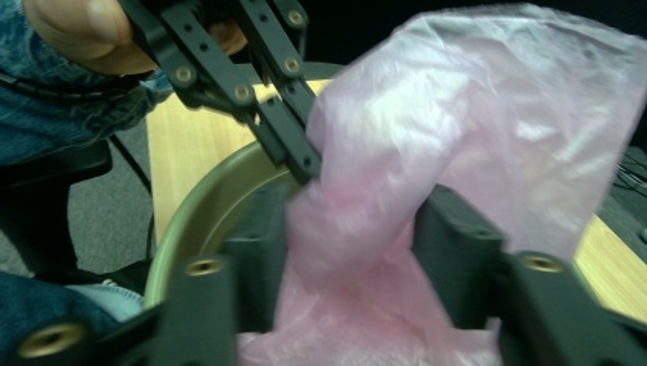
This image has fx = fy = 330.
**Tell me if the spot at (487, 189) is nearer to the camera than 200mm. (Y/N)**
Y

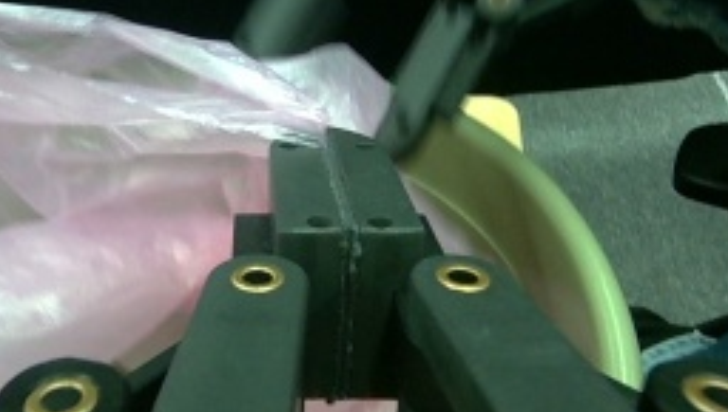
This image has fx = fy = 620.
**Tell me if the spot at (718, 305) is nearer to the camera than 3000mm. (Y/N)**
Y

